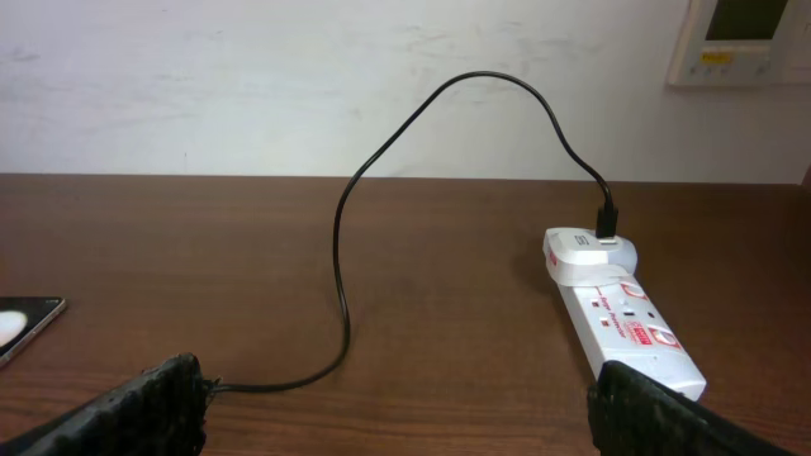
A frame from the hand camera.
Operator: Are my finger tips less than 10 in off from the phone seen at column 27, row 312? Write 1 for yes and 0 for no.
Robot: 0
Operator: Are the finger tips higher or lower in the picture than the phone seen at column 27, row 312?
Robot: lower
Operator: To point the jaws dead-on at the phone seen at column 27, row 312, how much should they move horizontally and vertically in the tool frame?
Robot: left 12.9 in and down 5.7 in
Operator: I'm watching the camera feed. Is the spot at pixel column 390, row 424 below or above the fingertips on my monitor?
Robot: below
